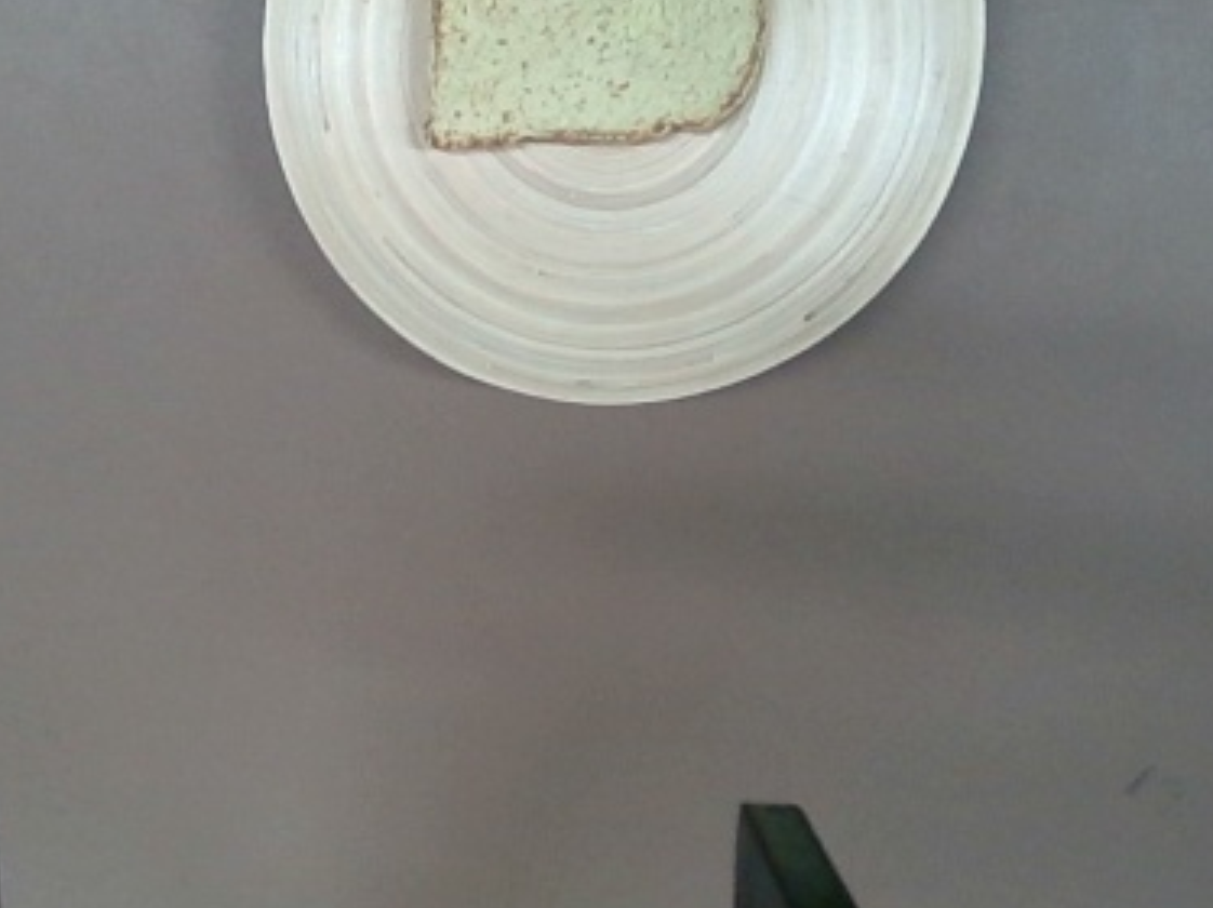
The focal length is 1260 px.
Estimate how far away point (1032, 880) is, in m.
0.65
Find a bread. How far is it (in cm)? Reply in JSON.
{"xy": [591, 11], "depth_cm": 53.5}
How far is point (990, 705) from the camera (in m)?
0.63
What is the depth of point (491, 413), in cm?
60.9
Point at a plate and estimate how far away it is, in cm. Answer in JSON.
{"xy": [627, 293], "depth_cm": 56.9}
